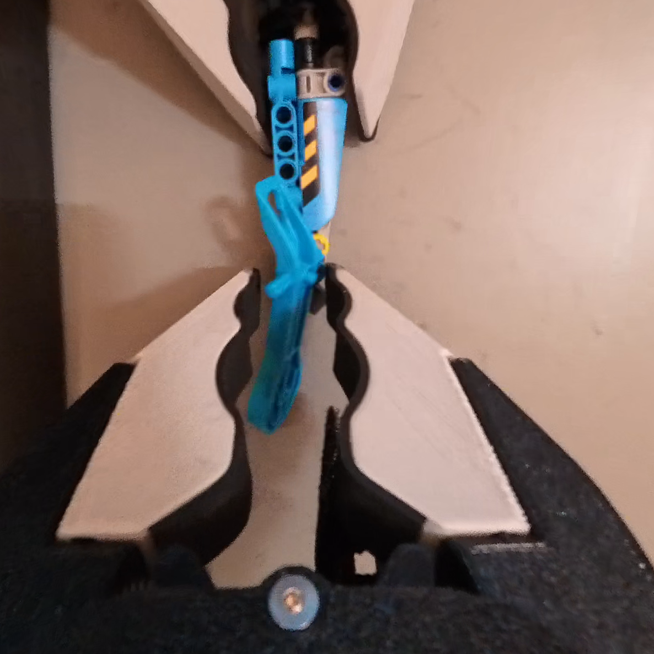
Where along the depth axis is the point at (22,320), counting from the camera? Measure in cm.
I'd estimate 16.1 cm.
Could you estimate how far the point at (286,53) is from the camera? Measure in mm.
Its depth is about 128 mm.
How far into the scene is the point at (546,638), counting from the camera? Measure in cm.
Around 5.1 cm.
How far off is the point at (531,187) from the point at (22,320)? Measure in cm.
~19.3 cm
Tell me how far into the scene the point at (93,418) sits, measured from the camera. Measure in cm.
Looks like 7.8 cm.
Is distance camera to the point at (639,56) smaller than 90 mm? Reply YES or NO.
NO.
